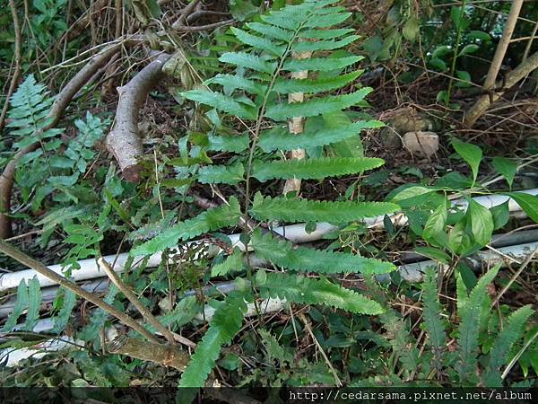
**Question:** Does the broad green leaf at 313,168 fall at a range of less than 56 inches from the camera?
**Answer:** Yes.

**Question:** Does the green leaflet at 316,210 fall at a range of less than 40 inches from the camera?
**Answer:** Yes.

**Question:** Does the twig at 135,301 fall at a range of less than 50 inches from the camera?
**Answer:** Yes.

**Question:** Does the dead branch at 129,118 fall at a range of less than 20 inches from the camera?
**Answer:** No.

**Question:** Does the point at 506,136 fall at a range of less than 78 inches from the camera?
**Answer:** Yes.

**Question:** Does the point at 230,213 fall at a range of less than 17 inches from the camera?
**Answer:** No.

